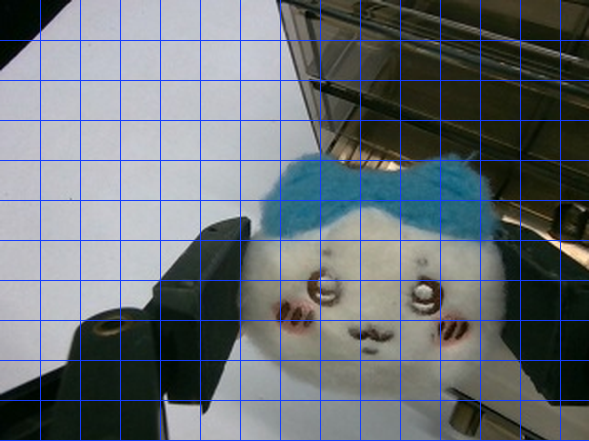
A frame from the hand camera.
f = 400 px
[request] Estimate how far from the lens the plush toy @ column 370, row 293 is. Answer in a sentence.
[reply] It's 2.6 inches away.
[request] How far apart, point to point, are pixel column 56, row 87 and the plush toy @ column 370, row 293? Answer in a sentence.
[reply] I'd say 11.4 inches.
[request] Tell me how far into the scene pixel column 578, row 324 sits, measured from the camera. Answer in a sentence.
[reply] Pixel column 578, row 324 sits about 2.4 inches away.
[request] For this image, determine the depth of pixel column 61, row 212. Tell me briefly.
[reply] Roughly 9.3 inches.
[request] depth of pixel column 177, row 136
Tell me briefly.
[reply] Maybe 9.4 inches.
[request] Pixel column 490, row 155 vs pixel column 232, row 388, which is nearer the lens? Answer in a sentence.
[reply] Pixel column 490, row 155 sits closer.
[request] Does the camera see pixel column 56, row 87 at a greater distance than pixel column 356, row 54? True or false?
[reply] true
